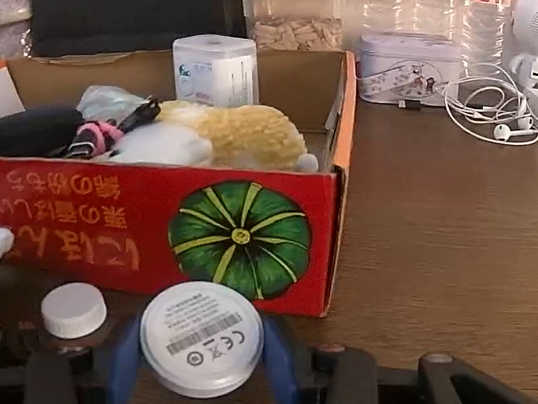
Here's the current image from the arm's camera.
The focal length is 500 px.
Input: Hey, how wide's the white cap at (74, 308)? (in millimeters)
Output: 30 millimeters
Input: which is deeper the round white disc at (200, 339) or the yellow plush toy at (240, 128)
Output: the yellow plush toy
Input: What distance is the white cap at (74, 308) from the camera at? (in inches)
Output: 8.5 inches
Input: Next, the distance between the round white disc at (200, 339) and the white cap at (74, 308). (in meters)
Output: 0.102 meters
